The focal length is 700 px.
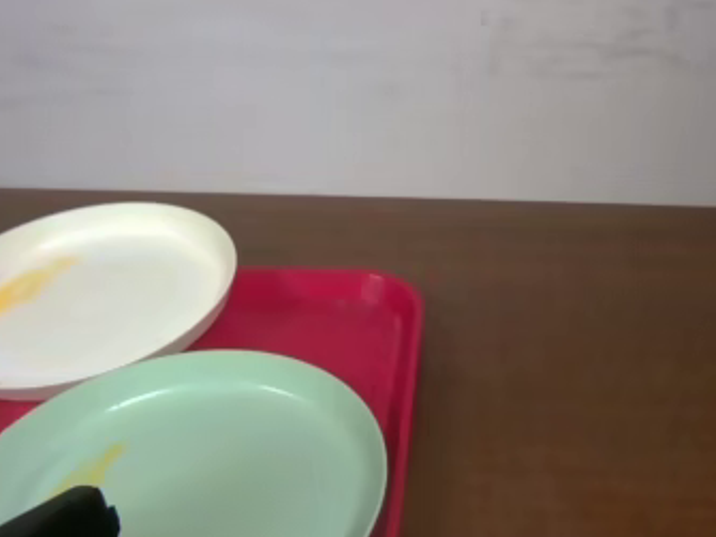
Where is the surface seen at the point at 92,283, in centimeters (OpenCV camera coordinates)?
(-17.9, 1.0, 49.8)

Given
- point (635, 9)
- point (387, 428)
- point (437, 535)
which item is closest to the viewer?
point (437, 535)

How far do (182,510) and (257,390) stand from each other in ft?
0.251

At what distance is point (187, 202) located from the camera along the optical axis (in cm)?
64.5

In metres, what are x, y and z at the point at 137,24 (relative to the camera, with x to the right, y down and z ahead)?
(-0.180, -0.202, 0.600)

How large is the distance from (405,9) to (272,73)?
0.126m

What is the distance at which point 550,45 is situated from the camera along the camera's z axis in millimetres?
539

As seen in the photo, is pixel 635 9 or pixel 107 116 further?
pixel 107 116

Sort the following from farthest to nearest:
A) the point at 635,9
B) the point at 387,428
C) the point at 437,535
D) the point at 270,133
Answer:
1. the point at 270,133
2. the point at 635,9
3. the point at 387,428
4. the point at 437,535

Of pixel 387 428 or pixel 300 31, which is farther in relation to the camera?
pixel 300 31

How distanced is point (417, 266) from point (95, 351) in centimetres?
22.1

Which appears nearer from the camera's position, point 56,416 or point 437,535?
point 437,535

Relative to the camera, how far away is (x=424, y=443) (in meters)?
0.352

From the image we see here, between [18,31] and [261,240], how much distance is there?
28.2 cm

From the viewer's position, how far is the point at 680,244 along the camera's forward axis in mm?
516

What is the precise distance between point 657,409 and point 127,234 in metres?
0.389

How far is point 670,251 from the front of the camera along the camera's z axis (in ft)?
1.663

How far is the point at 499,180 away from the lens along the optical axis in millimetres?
604

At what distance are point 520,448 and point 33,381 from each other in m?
0.276

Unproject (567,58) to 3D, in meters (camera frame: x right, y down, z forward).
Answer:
(0.169, -0.168, 0.541)

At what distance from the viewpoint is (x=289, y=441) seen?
35.6 cm

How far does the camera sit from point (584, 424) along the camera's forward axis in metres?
0.354

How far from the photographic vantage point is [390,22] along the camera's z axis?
0.557m
